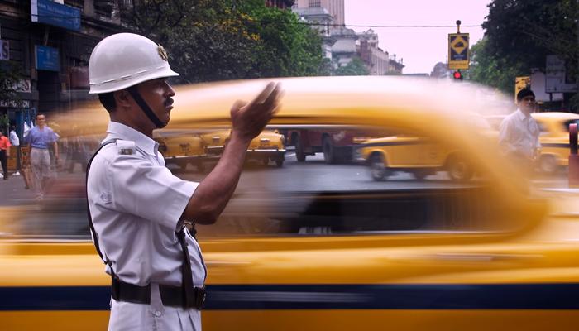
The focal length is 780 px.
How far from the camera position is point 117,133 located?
2.26m

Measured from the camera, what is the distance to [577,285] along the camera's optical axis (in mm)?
2781

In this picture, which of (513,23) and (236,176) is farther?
(513,23)

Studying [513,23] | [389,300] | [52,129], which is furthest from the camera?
[513,23]

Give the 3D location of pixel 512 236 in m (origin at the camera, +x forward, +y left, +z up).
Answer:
(2.96, -0.84, -0.27)

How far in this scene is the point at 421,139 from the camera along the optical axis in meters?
3.08

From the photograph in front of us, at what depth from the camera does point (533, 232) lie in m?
2.99

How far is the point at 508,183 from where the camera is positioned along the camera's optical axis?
303 centimetres

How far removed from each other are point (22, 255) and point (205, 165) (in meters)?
0.80

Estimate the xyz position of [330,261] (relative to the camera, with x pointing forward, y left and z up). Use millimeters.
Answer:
(2887, -152, -357)

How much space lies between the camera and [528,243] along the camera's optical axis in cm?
293

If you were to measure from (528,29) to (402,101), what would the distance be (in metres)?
41.1

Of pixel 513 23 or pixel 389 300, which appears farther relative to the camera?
pixel 513 23

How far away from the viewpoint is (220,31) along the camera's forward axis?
3453 centimetres

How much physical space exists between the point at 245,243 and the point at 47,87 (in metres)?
31.1

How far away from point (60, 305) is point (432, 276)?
4.52 feet

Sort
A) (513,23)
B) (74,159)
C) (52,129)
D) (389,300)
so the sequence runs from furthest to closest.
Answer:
(513,23), (52,129), (74,159), (389,300)

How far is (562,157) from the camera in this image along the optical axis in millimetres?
17500

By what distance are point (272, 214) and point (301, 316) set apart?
46cm

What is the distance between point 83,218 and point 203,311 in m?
0.68

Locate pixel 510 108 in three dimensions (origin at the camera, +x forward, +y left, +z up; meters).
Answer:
(31.17, -8.84, 2.26)

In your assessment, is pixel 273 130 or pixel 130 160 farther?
pixel 273 130

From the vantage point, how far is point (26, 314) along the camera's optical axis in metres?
2.92
